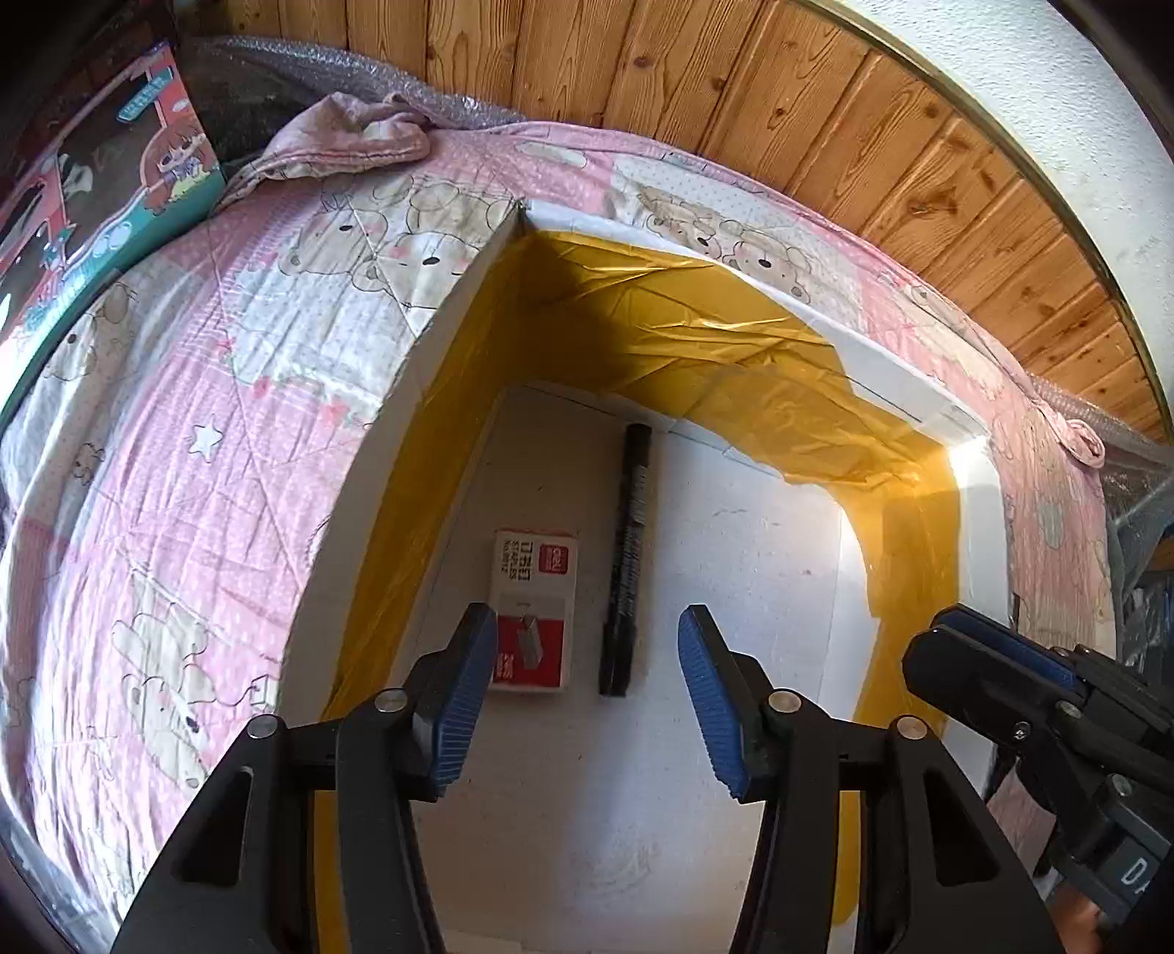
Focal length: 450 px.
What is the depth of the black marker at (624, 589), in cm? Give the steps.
True size ≈ 13.7 cm
Edge pixels: (613, 696), (642, 424)
Apparent size = √((642 - 613)² + (696 - 424)²) = 274 px
Distance from the camera = focal length · true size / apparent size = 450 · 13.7 / 274 = 22.5 cm
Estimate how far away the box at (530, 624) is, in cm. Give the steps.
True size ≈ 6.9 cm
Edge pixels: (526, 690), (536, 534)
Apparent size = √((536 - 526)² + (690 - 534)²) = 156 px
Distance from the camera = focal length · true size / apparent size = 450 · 6.9 / 156 = 19.9 cm
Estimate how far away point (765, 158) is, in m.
0.301
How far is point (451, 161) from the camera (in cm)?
28.9
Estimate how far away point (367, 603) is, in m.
0.123
